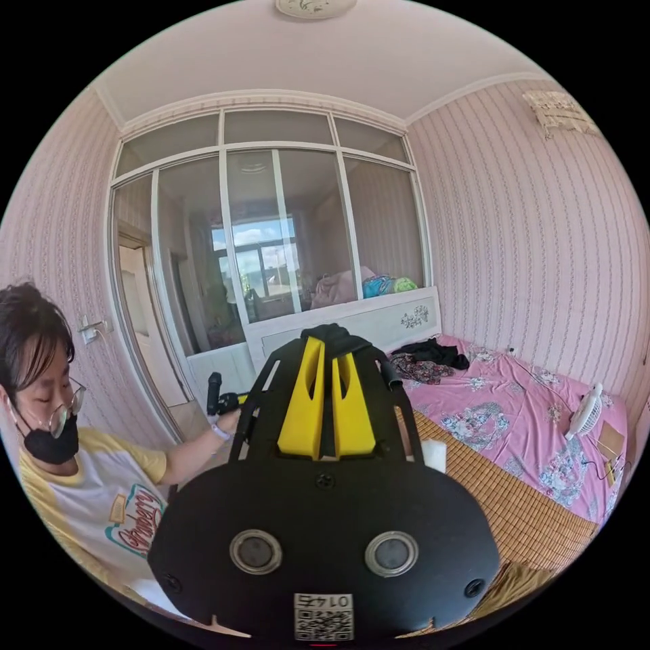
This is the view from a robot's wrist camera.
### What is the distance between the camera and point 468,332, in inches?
Close to 66.1 in.

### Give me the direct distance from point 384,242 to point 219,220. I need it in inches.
It comes to 60.9 in.

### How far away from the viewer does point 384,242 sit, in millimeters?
I'd say 1779 mm.

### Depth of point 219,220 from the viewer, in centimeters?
It's roughly 118.6 cm from the lens.

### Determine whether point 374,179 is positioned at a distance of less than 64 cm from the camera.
No.

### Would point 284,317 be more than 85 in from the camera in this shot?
No.

